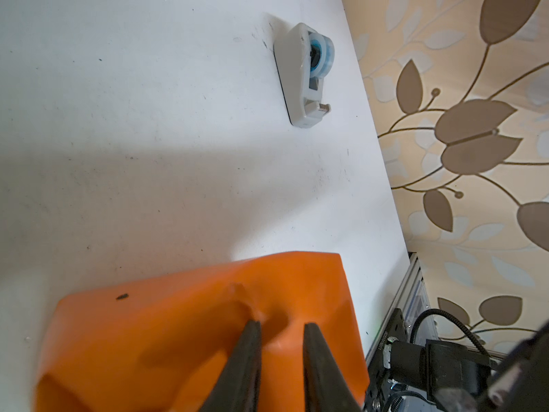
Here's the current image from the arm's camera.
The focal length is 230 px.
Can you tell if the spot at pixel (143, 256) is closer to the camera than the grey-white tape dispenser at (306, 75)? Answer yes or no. Yes
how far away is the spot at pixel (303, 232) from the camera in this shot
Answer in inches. 12.4 inches from the camera.
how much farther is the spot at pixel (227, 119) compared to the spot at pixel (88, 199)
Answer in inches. 3.5 inches farther.
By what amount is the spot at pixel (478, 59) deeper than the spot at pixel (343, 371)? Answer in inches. Approximately 12.8 inches.
